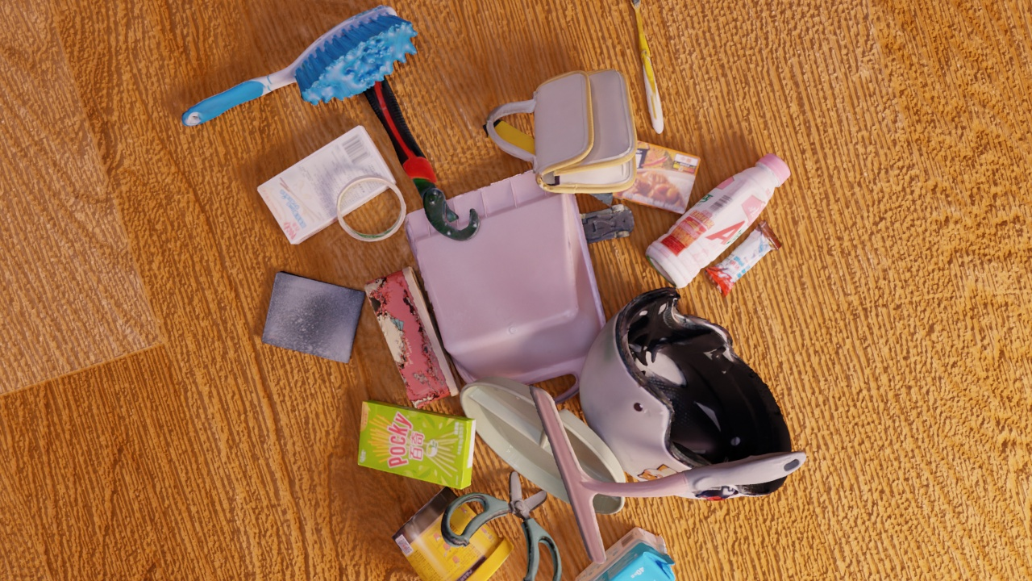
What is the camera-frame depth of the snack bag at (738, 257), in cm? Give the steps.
Edge pixels: (714, 283), (773, 232)
Real span across the view ≈ 9.9 cm
Span in the image = sqrt((773 - 714)^2 + (283 - 232)^2) = 78 px
Focal length ≈ 740 px
Depth = focal length * real span / span in the image = 740 * 9.9 / 78 = 93.9 cm
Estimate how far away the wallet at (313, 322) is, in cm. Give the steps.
Edge pixels: (268, 306), (357, 328)
Real span across the view ≈ 11.9 cm
Span in the image = sqrt((357 - 268)^2 + (328 - 306)^2) = 92 px
Depth = focal length * real span / span in the image = 740 * 11.9 / 92 = 95.7 cm
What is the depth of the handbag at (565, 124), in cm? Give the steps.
Edge pixels: (486, 130), (635, 130)
Real span across the view ≈ 17.8 cm
Span in the image = 635 - 486 = 149 px
Depth = focal length * real span / span in the image = 740 * 17.8 / 149 = 88.4 cm
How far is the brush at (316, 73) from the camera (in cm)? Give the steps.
Edge pixels: (185, 125), (393, 9)
Real span across the view ≈ 29.7 cm
Span in the image = sqrt((393 - 185)^2 + (125 - 9)^2) = 238 px
Depth = focal length * real span / span in the image = 740 * 29.7 / 238 = 92.3 cm
